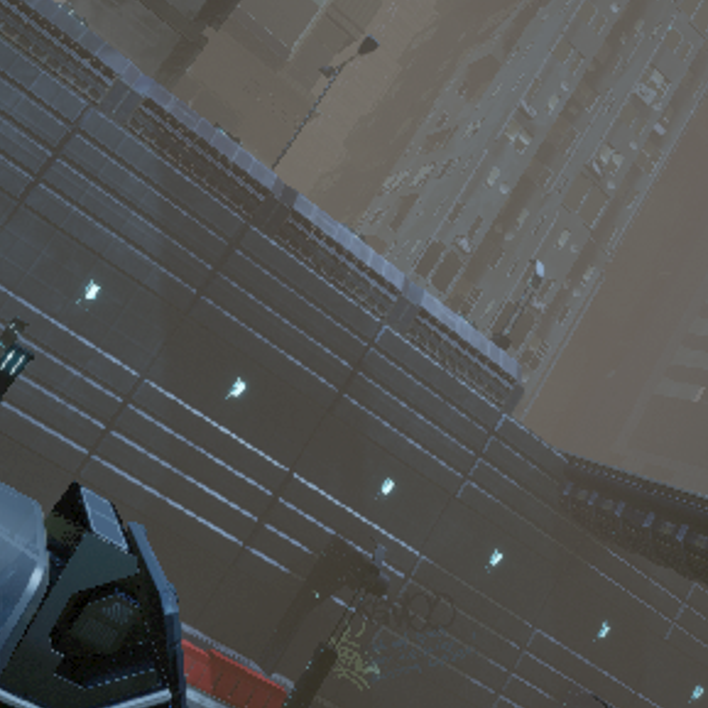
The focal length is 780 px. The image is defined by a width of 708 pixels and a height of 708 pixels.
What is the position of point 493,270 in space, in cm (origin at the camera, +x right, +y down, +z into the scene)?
(816, -514, 4747)

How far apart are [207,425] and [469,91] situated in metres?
39.4

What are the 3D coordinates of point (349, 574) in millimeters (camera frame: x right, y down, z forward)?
(-272, 6874, 25336)

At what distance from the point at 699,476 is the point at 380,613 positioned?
35018mm

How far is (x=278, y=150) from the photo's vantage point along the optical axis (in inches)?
1784

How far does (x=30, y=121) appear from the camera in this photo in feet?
72.8

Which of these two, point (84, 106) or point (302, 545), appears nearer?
point (84, 106)

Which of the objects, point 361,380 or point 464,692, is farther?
point 464,692

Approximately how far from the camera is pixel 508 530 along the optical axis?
30433 millimetres

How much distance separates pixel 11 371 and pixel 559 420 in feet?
190

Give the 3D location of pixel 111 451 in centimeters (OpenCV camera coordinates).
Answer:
(-763, 299, 2414)

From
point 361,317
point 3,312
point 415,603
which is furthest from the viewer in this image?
point 415,603

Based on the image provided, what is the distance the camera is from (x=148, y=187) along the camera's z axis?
2377cm

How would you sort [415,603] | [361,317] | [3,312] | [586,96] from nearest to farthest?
1. [3,312]
2. [361,317]
3. [415,603]
4. [586,96]

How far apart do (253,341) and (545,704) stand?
18510 millimetres

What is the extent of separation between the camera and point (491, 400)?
1185 inches

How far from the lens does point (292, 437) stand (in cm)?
2678

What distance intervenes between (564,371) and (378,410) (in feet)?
143

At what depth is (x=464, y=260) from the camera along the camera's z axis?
44777 mm

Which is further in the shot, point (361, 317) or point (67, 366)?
point (361, 317)

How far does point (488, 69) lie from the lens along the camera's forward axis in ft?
179

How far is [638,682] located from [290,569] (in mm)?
16414

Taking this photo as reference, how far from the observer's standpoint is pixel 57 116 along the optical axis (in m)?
22.6
